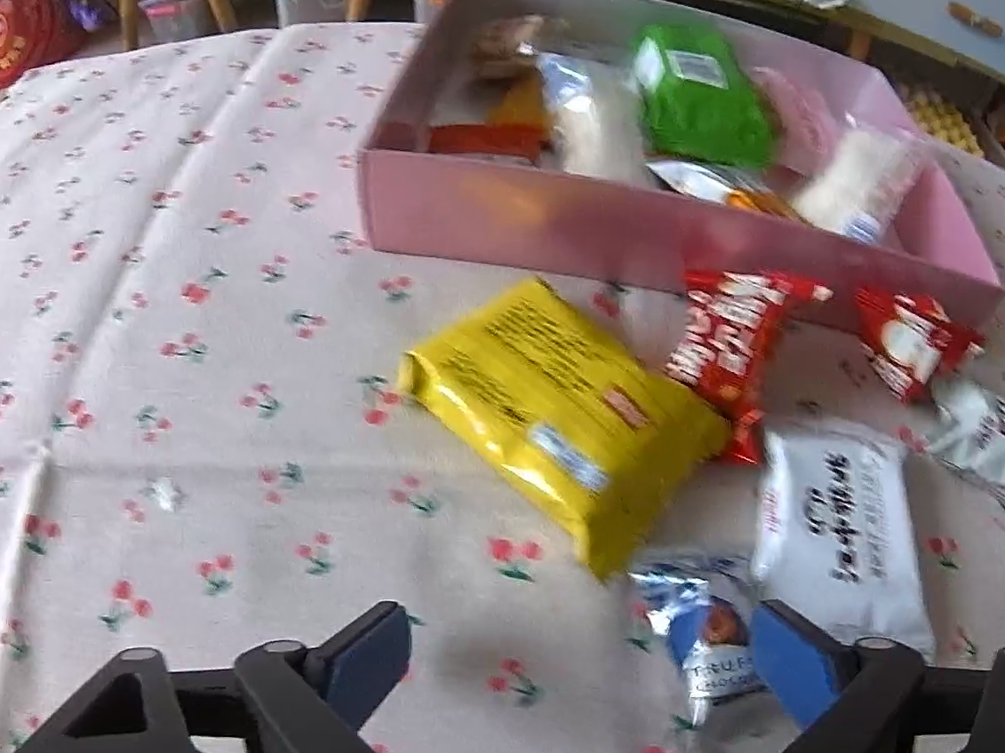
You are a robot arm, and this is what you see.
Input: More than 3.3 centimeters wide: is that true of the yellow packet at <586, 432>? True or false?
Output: true
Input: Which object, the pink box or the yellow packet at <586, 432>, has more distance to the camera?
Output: pink box
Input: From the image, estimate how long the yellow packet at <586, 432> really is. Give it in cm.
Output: 8.0
